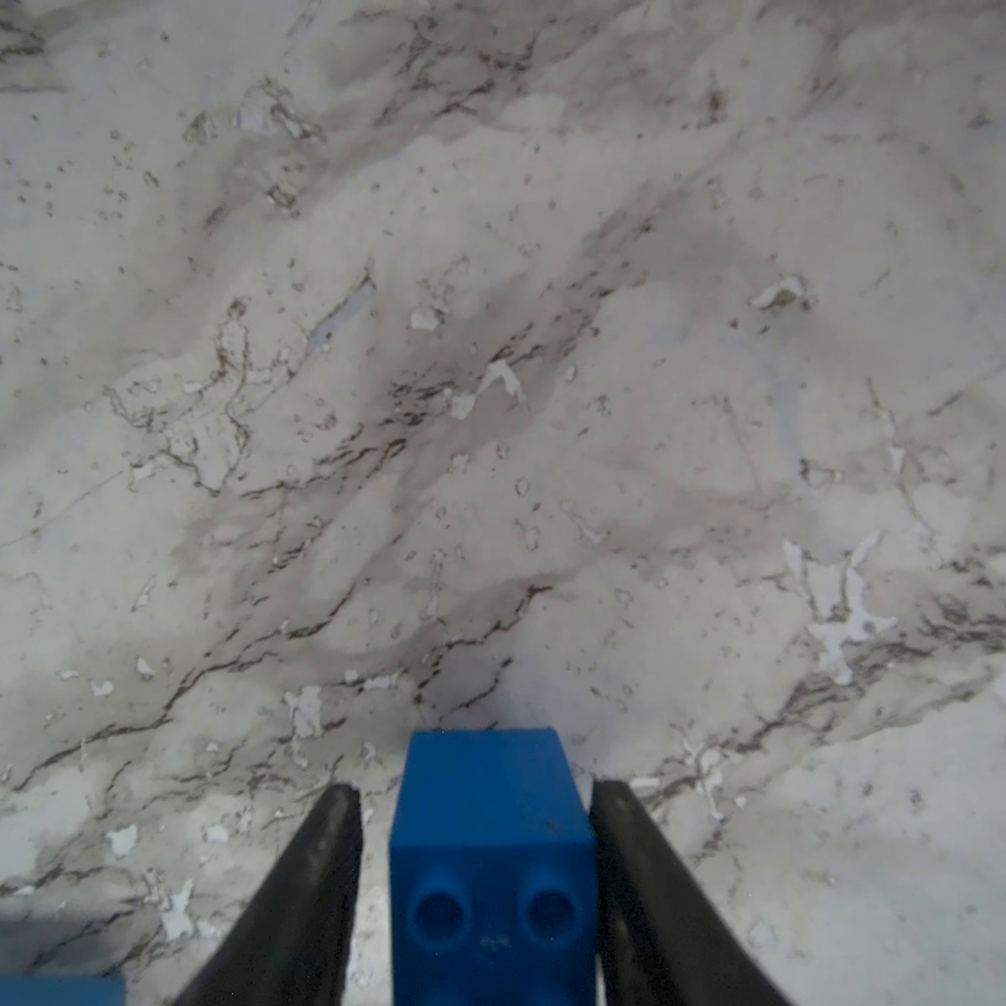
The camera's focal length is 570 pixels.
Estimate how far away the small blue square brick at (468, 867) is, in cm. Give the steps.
Physical size ≈ 2.9 cm
Opposite edges: (390, 867), (595, 867)
Size in pixels = 595 − 390 = 205 px
Distance = focal length × physical size / size in pixels = 570 × 2.9 / 205 = 8.1 cm
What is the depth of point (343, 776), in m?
0.12
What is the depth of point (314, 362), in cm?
12.0
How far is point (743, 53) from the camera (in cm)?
11.9
